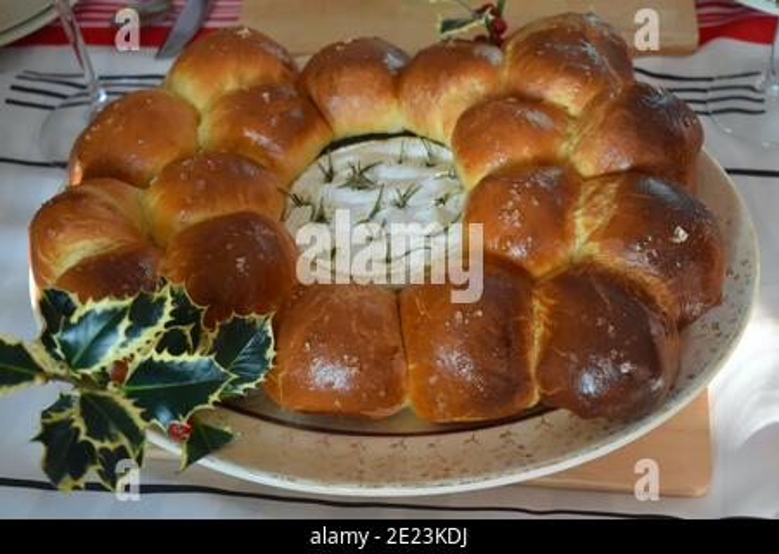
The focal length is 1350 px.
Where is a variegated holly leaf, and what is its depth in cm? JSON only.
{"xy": [109, 331], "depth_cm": 66.2}
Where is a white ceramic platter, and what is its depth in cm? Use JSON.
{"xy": [482, 445], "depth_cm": 76.3}
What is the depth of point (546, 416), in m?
0.777
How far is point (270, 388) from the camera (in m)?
0.775
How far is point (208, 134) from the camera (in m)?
0.908
